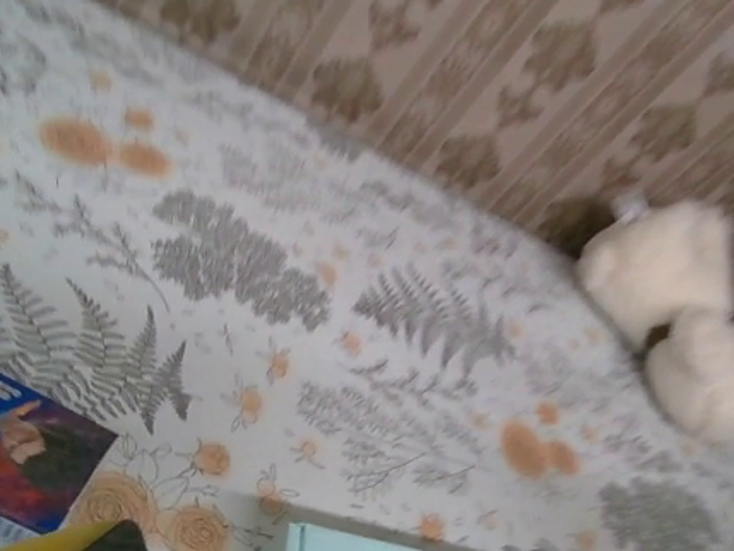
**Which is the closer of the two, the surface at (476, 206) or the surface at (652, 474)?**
The surface at (652, 474).

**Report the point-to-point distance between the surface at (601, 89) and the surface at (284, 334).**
Around 38.8 cm.

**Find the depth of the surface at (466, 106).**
Around 62.8 cm.

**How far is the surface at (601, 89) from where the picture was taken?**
Around 61.1 cm.

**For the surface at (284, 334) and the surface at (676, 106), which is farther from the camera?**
The surface at (676, 106).

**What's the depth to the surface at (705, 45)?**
Around 57.7 cm.

